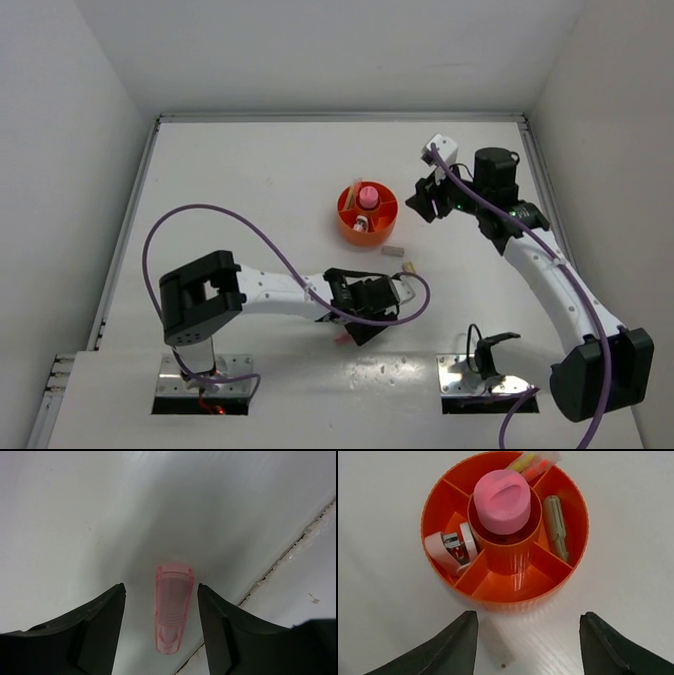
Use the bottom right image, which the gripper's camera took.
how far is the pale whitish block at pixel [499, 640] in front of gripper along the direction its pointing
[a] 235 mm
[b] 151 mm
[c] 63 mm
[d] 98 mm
d
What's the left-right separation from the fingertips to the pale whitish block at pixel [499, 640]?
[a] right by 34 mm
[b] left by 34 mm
b
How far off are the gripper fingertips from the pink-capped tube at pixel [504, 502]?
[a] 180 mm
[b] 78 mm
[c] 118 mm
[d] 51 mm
c
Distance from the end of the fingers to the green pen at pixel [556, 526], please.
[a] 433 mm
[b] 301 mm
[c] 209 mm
c
